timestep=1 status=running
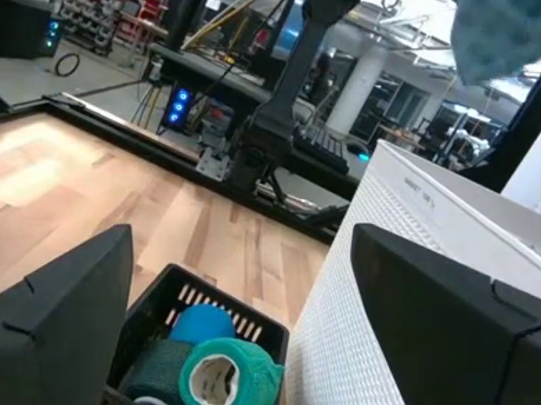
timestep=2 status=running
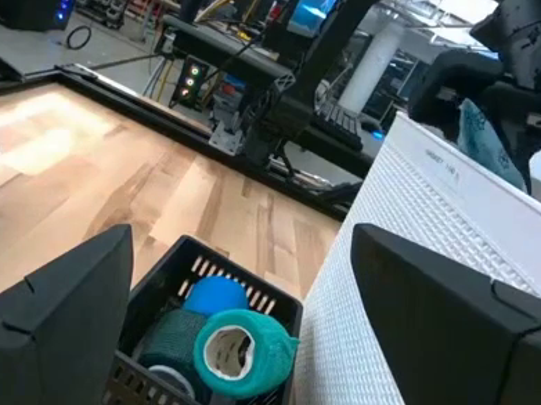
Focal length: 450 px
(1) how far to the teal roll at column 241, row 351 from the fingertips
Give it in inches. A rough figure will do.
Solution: 7 in.
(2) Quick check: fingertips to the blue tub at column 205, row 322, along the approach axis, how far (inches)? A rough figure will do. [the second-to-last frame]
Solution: 7 in.
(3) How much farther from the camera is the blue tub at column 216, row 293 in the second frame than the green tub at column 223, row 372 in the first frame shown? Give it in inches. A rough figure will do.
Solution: 3 in.
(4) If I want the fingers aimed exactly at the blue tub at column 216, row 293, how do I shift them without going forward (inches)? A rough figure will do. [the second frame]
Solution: 0 in to the left, then 6 in down.
